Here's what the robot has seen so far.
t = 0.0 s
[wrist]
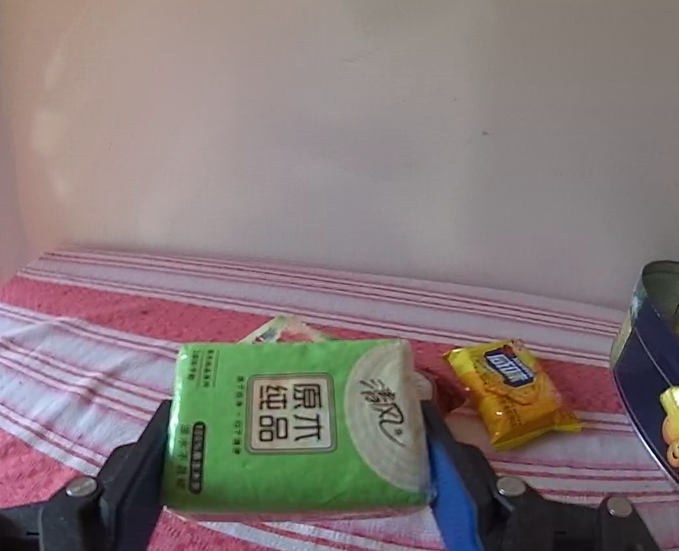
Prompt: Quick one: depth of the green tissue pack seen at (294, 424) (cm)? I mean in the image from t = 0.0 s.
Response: 9.0 centimeters

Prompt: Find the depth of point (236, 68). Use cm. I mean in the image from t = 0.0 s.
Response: 31.1 centimeters

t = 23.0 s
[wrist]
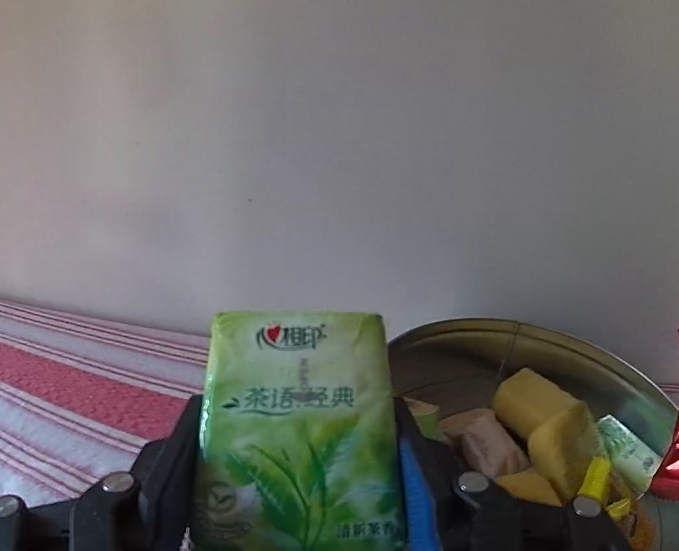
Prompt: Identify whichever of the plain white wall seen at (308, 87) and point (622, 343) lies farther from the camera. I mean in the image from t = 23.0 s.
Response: Point (622, 343)

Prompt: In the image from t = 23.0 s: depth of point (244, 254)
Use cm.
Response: 35.4 centimeters

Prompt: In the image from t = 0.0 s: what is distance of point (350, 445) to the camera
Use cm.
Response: 8.7 centimeters

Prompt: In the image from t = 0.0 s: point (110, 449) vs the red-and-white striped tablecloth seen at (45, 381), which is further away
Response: The red-and-white striped tablecloth seen at (45, 381)

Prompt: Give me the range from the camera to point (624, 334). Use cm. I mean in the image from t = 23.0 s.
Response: 34.5 centimeters

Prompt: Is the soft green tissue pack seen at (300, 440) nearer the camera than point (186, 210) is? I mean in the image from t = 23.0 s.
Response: Yes

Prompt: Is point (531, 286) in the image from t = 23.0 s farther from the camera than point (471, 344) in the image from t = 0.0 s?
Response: Yes

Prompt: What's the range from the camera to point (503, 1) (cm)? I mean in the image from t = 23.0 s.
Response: 25.2 centimeters

